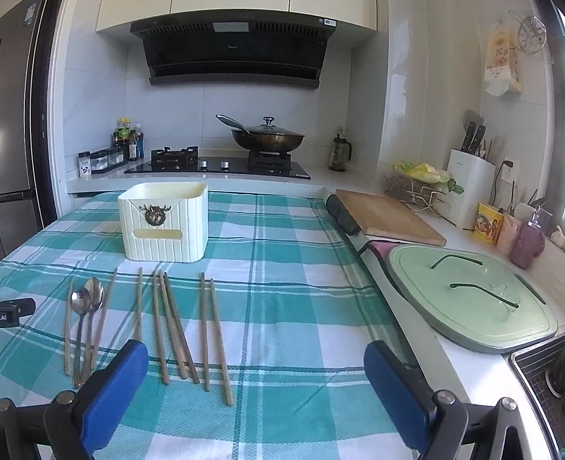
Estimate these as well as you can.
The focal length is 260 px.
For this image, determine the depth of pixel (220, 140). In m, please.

~1.369 metres

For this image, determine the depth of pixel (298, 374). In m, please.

~0.267 metres

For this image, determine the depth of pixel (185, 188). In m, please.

~0.529 metres

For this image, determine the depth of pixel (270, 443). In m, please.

~0.183 metres

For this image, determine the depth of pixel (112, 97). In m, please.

~1.057 metres

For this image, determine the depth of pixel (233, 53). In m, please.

~1.052 metres

